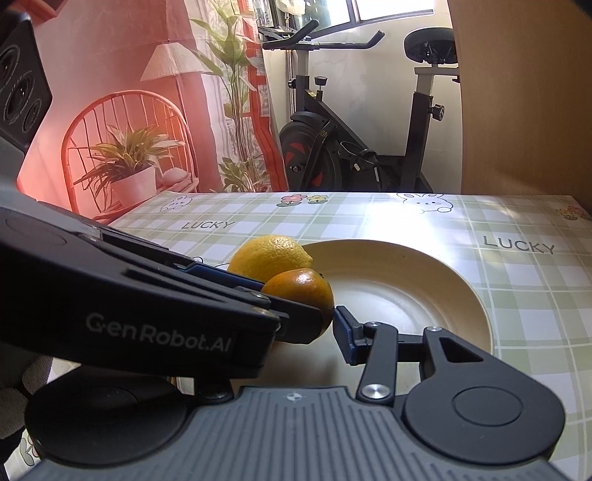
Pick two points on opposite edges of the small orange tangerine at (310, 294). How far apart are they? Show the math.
Physical size ≈ 3.2 cm
Opposite edges: (277, 274), (333, 309)
Size in pixels = √((333 - 277)² + (309 - 274)²) = 66 px
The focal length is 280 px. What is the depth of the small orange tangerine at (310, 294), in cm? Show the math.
Distance from the camera = focal length · physical size / size in pixels = 280 · 3.2 / 66 = 13.6 cm
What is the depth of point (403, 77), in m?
0.963
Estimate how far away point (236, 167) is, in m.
1.008
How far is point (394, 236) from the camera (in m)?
0.276
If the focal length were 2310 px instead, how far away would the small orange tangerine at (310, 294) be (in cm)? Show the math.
Distance from the camera = focal length · physical size / size in pixels = 2310 · 3.2 / 66 = 112.0 cm
